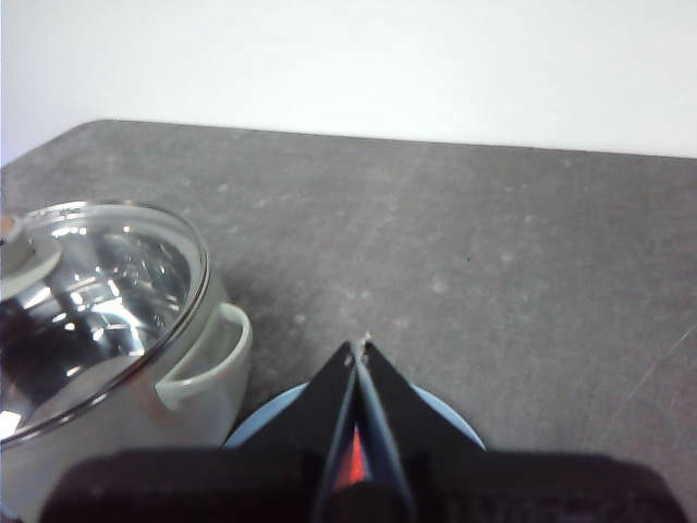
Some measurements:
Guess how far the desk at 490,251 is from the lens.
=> 21.3 inches.
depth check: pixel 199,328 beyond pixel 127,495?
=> Yes.
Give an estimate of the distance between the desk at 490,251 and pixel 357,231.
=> 6.2 inches.
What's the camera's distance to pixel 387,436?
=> 3.3 inches.
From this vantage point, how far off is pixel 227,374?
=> 11.5 inches.
